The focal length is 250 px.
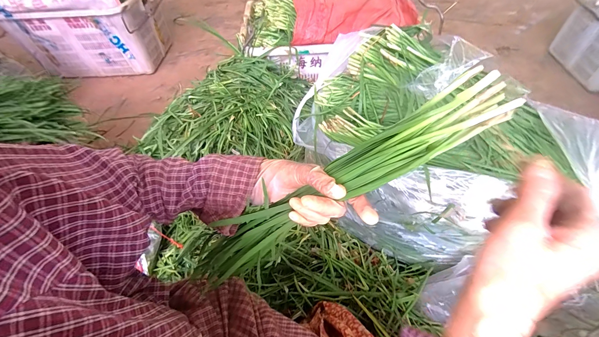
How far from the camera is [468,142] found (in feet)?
1.652

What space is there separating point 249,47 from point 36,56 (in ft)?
4.770

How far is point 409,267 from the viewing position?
68.5 cm

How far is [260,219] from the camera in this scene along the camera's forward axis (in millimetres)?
332

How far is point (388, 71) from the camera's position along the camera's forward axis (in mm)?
575

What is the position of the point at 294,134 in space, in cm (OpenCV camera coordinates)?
(-1.2, -8.6, 63.8)

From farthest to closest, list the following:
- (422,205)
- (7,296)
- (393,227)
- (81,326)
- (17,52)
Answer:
1. (17,52)
2. (393,227)
3. (422,205)
4. (81,326)
5. (7,296)

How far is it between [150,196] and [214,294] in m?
0.192

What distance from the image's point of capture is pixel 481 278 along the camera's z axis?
176mm

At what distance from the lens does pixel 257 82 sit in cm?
83.9

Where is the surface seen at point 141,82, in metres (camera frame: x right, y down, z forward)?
(-0.908, -0.495, 1.460)

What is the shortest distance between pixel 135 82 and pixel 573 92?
2334 millimetres

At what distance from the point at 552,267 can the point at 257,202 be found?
0.287 meters

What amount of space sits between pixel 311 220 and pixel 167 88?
1397 mm

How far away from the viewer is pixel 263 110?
0.854 m

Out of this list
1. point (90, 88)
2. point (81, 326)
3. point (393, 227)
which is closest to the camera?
point (81, 326)

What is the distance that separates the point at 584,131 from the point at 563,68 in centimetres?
147.8

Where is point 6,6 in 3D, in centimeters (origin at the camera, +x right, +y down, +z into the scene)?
(-134.4, -74.4, 116.9)

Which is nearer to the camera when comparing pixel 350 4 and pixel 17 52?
pixel 350 4

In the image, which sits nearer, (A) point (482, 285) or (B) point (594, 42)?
(A) point (482, 285)

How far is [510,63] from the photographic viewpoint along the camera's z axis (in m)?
1.446

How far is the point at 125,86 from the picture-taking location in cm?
144.6

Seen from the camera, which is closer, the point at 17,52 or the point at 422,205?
the point at 422,205
